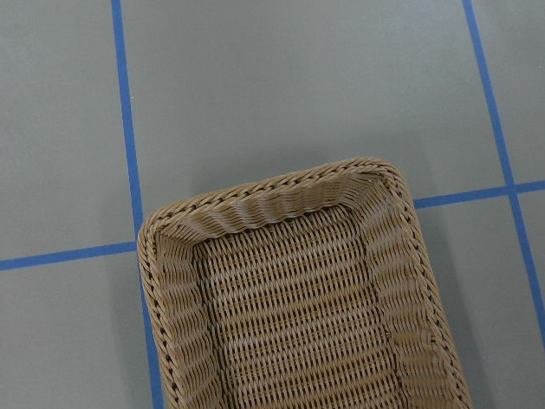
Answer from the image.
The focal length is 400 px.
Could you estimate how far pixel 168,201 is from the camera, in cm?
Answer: approx. 42.3cm
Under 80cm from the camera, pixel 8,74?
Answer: yes
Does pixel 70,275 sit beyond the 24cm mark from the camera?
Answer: yes
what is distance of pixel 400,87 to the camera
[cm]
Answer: approx. 45.1cm
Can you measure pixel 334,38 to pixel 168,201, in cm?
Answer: approx. 26.0cm
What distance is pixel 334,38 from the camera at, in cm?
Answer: approx. 45.6cm
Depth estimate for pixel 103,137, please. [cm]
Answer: approx. 43.0cm
